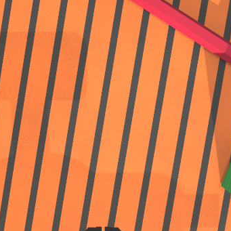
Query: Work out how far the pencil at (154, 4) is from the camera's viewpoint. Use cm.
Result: It's 19.5 cm away.
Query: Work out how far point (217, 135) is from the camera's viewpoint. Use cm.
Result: It's 20.9 cm away.
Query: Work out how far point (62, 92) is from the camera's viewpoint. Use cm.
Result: It's 20.5 cm away.
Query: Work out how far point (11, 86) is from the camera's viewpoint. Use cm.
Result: It's 20.4 cm away.
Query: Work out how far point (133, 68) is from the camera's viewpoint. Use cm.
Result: It's 20.6 cm away.
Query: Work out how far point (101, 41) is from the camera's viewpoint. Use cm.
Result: It's 20.4 cm away.
